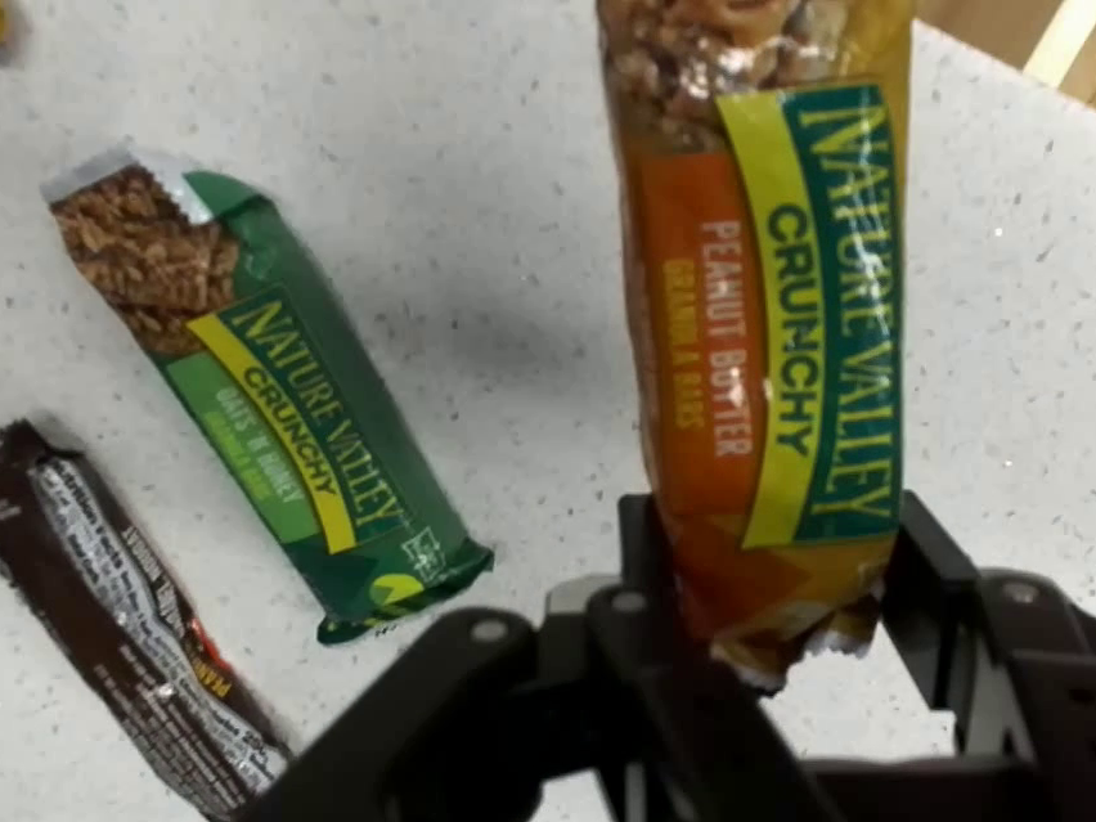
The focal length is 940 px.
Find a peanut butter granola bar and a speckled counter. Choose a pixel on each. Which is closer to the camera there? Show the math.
Peanut butter granola bar: pixel (764, 336), depth ~ 12.9 cm
Speckled counter: pixel (462, 143), depth ~ 21.9 cm
Compare the depths: 12.9 < 21.9
Closer: peanut butter granola bar
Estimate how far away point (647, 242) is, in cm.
12.8
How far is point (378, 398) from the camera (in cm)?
23.7
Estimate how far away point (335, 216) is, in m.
0.23
